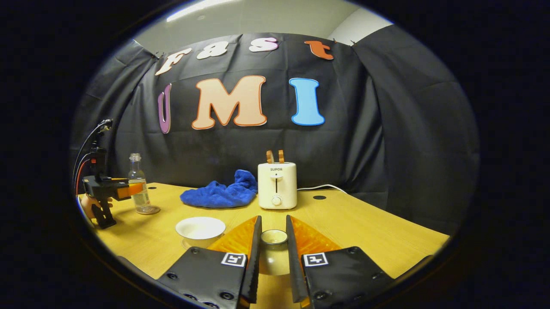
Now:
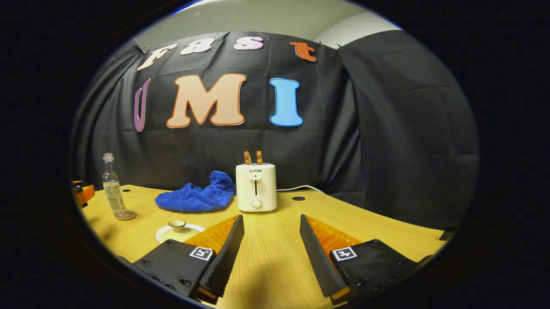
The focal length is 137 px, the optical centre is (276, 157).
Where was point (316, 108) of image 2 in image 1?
[337, 107]
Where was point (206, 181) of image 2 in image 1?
[230, 179]
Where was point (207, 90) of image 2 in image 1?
[228, 92]
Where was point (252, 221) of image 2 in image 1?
[271, 218]
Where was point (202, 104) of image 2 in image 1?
[224, 106]
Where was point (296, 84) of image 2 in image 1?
[316, 83]
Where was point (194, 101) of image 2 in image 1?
[217, 103]
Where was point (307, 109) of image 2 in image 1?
[328, 108]
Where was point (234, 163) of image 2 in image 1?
[257, 162]
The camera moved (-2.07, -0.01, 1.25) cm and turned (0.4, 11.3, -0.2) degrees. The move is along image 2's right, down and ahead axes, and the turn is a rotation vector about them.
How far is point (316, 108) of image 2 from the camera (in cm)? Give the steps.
Same point in image 1: (337, 107)
Lens distortion: too large to triangulate
Depth by eye: about 67.8 cm
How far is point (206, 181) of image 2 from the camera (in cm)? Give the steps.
Same point in image 1: (230, 179)
Lens distortion: too large to triangulate
Depth by eye: about 62.2 cm
